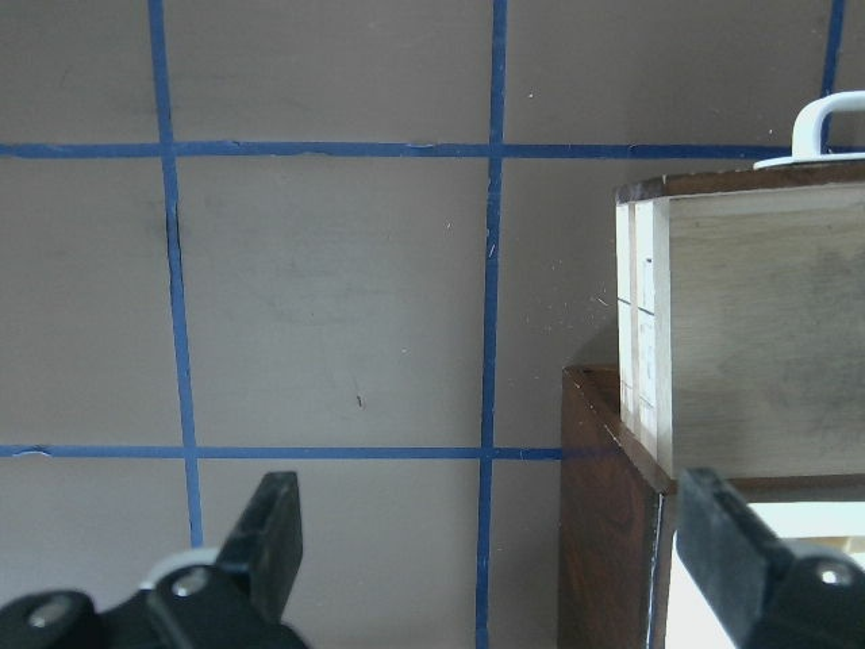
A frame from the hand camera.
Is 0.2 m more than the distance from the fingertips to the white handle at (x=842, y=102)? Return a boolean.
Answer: false
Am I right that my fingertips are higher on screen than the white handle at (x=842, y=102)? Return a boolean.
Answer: false
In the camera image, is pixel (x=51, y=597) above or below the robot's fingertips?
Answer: below
